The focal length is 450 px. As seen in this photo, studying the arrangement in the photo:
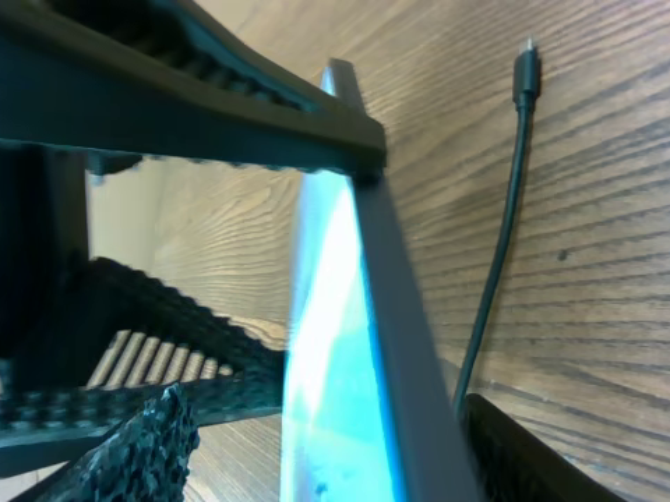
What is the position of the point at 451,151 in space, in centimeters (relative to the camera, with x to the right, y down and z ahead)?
(6.1, -5.2, 23.7)

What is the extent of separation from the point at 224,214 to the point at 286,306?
20.2 centimetres

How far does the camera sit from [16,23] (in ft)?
0.172

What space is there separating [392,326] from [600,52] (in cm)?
17.7

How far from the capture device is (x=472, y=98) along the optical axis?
0.232m

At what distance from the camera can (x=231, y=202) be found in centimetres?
50.2

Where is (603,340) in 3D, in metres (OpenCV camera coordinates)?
(0.094, 0.032, 0.159)

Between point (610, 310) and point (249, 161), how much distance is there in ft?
0.474

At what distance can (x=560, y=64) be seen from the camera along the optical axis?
193 mm

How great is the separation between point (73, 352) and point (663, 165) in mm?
194

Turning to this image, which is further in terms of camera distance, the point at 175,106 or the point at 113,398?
the point at 113,398

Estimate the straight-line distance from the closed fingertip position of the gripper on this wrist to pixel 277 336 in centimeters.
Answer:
26.8

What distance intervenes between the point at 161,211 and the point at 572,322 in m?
0.752

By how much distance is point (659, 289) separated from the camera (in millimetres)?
148

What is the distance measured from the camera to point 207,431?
444mm

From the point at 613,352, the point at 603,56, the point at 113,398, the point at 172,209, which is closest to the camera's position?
the point at 113,398

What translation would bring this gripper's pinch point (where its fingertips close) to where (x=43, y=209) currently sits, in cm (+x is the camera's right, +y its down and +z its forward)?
(-7.4, -4.5, 2.0)

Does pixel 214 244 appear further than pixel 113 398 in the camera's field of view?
Yes

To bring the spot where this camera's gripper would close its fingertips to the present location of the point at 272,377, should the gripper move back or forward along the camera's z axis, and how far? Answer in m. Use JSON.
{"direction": "forward", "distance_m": 0.036}

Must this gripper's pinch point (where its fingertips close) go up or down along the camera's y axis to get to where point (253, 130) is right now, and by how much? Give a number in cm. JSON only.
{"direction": "up", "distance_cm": 5.3}

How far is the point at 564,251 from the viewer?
0.177 metres

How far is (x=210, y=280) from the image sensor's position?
1.683ft

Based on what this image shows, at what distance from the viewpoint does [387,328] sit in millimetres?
63

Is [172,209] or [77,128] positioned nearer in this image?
[77,128]

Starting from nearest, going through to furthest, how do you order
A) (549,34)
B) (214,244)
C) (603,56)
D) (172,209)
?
(603,56) < (549,34) < (214,244) < (172,209)

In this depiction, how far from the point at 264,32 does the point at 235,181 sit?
0.580 ft

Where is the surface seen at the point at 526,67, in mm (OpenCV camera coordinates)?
(85, -81, 200)
